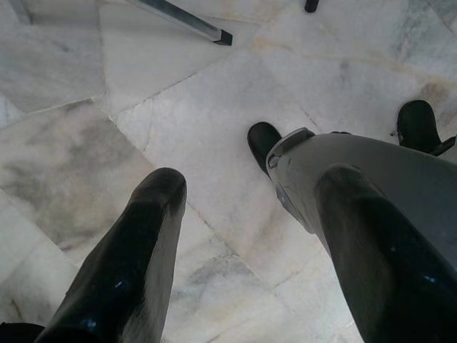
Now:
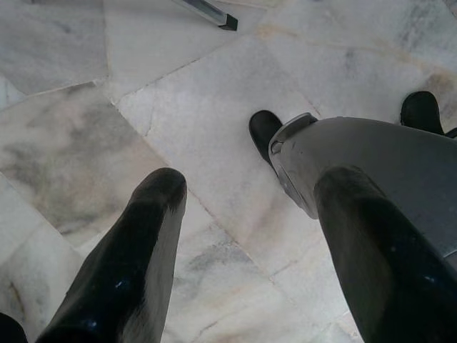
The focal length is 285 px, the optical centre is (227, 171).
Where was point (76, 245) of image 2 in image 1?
[76, 261]
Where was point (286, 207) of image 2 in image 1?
[285, 219]
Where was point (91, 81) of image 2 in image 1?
[89, 98]
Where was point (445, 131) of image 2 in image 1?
[442, 140]
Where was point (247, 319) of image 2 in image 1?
[249, 332]
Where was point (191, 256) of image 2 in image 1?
[192, 269]
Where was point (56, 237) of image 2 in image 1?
[56, 253]
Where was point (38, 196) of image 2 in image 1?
[39, 212]
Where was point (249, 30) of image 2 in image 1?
[244, 44]
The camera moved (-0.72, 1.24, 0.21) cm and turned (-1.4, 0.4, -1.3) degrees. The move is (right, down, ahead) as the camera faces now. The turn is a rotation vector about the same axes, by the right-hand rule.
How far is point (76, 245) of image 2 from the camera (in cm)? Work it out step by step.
In image 1: (76, 261)
Lens distortion: small
Without the rotation = (76, 261) rotated by (1.4, -0.4, 1.3) degrees = (73, 250)
Disparity in y = 250 - 245 = 5 px, too small to triangulate
Depth by eye ~ 63.9 cm
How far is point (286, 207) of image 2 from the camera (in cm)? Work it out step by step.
In image 1: (285, 219)
Lens distortion: small
Without the rotation = (285, 219) rotated by (1.4, -0.4, 1.3) degrees = (282, 213)
Disparity in y = 213 - 207 = 6 px, too small to triangulate
Depth by eye ~ 61.2 cm
